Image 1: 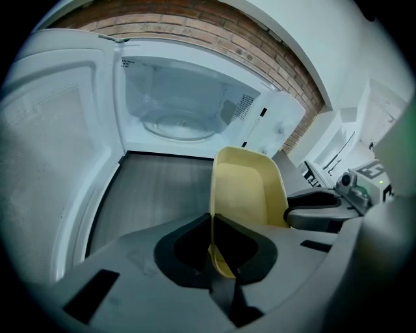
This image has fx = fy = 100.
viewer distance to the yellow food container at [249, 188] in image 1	155 mm.
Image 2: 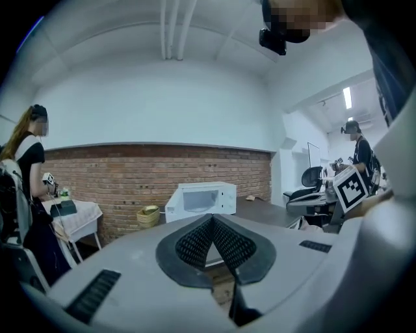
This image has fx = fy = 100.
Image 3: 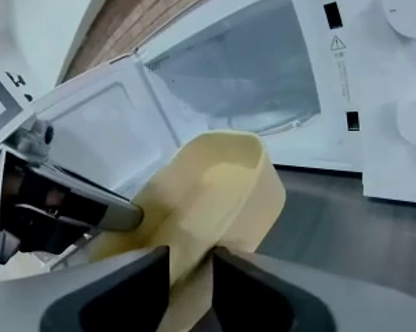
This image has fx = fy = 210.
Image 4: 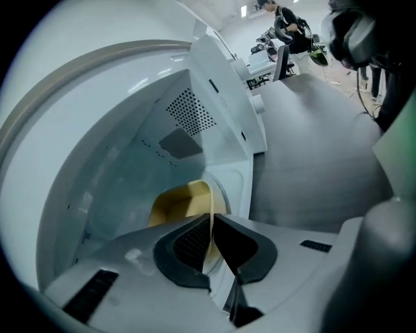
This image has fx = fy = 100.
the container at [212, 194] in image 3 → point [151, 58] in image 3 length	265 mm.
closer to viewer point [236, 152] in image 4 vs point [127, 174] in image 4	Point [236, 152] in image 4.
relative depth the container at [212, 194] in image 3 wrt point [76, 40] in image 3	-914 mm.
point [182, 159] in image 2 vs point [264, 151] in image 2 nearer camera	Point [182, 159] in image 2.
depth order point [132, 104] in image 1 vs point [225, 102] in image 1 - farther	Point [225, 102] in image 1.
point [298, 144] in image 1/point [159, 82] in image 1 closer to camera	Point [159, 82] in image 1.
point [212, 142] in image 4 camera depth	172 mm.
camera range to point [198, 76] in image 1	303 mm.
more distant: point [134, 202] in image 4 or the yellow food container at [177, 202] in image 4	Point [134, 202] in image 4.
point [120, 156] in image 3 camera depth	358 mm.
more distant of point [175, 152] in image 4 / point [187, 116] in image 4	Point [175, 152] in image 4.
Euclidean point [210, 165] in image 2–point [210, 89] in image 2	1003 mm.
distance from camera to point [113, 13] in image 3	848 mm.
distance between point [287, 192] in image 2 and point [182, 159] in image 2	1596 mm.
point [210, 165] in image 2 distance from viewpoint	1181 mm.
